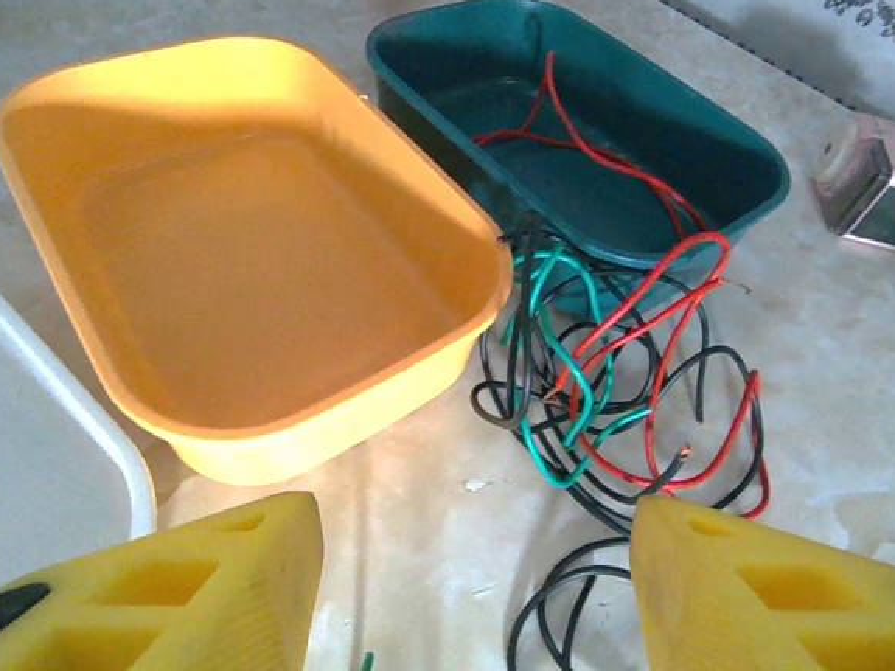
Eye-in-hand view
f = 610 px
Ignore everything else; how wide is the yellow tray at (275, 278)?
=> 16.3 centimetres.
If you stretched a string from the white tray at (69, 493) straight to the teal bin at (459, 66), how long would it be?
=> 34.6 centimetres.
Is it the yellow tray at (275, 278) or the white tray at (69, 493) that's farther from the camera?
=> The yellow tray.
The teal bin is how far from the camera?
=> 43.3 centimetres.
